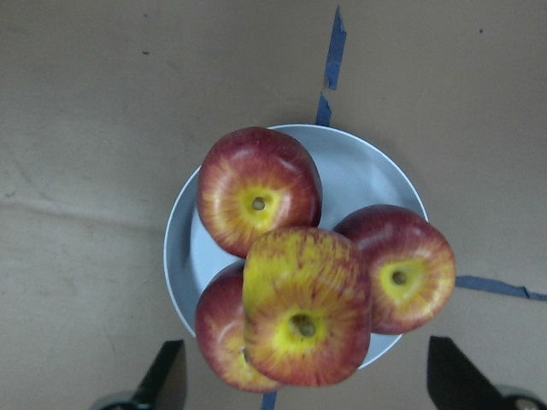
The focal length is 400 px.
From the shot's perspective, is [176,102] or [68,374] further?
[68,374]

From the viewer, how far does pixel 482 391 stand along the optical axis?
110 millimetres

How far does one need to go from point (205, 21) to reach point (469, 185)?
21.5cm

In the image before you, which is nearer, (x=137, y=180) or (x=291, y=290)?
(x=291, y=290)

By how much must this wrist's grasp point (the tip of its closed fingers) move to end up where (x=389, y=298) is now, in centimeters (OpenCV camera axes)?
(5.0, -0.7, 5.8)

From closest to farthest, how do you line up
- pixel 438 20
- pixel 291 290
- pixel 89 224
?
pixel 291 290 < pixel 438 20 < pixel 89 224

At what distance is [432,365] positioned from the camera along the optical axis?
0.14 metres

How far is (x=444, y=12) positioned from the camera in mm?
264

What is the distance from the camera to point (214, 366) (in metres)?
0.23

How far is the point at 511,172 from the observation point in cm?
27.8

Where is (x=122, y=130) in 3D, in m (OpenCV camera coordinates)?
(-0.109, -0.050, 0.275)

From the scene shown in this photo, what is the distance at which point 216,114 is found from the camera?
27.4cm

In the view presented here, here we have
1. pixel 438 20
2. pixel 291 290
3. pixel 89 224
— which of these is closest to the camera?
pixel 291 290

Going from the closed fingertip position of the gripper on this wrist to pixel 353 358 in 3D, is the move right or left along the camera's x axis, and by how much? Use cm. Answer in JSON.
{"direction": "right", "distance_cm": 2.0}

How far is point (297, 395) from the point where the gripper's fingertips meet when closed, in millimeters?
168

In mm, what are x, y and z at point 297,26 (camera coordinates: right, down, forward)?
(13, -119, 265)

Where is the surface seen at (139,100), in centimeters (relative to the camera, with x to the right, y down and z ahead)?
(-9.6, -7.0, 27.3)

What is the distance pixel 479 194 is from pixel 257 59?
183 millimetres

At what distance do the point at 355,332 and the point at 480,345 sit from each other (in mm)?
191

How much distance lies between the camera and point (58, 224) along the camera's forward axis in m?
0.28

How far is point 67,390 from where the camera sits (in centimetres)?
30.3

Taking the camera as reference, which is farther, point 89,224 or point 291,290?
point 89,224

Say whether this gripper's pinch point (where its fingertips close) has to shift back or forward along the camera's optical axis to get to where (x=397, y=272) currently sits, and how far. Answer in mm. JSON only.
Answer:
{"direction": "forward", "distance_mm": 60}

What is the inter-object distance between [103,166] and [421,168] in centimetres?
22.4

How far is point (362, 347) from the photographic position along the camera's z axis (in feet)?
0.54

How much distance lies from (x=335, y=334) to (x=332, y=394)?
17.1 centimetres

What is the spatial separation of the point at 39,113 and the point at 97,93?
0.144 ft
